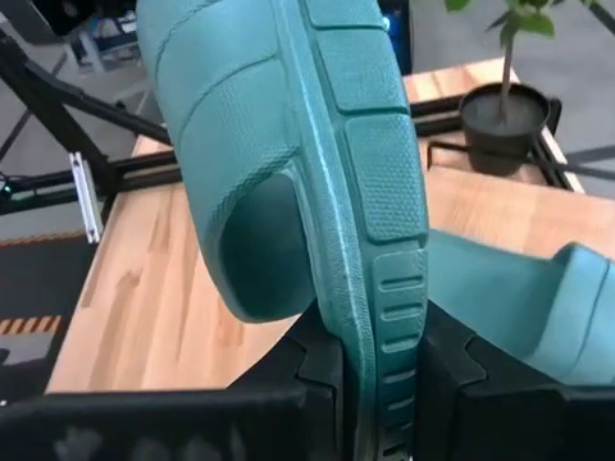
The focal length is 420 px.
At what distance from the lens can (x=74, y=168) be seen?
2.403 ft

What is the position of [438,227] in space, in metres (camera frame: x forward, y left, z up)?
(0.411, -0.132, 0.003)

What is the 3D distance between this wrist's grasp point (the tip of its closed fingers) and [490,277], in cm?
26.4

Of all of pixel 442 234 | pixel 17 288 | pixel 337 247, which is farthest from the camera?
pixel 17 288

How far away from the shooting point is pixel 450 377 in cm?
6.0

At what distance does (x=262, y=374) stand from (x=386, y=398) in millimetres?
29

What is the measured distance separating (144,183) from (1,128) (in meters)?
2.784

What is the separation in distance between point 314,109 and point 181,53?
0.040m

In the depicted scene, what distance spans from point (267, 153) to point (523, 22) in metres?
0.429

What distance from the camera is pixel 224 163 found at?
0.091m

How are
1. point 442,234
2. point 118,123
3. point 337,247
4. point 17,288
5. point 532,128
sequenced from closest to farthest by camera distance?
point 337,247, point 442,234, point 532,128, point 118,123, point 17,288

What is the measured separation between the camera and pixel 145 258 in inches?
27.14

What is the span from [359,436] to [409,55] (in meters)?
2.227

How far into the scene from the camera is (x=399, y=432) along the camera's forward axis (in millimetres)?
82

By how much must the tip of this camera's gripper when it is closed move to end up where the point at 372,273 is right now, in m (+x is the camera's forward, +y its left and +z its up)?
(-0.032, 0.006, 0.010)

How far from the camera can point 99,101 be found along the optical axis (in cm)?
66.3

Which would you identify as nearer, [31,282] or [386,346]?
[386,346]

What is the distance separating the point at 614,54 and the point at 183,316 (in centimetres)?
242.0

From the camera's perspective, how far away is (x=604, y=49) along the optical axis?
201.6 cm

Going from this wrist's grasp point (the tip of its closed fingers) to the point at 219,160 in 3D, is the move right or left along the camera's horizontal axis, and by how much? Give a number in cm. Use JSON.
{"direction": "left", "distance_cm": 3.7}

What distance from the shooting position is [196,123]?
96 mm

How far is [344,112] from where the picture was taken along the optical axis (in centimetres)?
7.7

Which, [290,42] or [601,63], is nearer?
[290,42]

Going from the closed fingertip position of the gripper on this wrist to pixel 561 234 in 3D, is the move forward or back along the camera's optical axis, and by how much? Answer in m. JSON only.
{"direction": "forward", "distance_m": 0.258}

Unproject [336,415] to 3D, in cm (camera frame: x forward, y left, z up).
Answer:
(6.6, -0.5, -2.9)

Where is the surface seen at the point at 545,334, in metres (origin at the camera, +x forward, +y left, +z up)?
(0.268, -0.159, -0.070)
